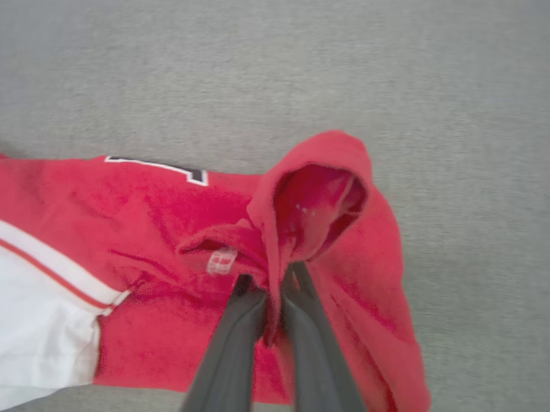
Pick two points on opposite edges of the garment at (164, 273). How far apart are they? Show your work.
Real size ≈ 12.6 cm
Opposite edges: (164, 164), (166, 388)
Size in the image = √((166 − 164)² + (388 − 164)²) = 224 px
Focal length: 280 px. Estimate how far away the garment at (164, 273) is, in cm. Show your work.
Distance from the camera = focal length × real size / size in the image = 280 × 12.6 / 224 = 15.8 cm
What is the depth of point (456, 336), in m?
0.158
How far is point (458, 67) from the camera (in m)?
0.202
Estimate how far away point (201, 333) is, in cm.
15.3
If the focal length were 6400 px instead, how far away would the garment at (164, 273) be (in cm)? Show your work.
Distance from the camera = focal length × real size / size in the image = 6400 × 12.6 / 224 = 360.0 cm
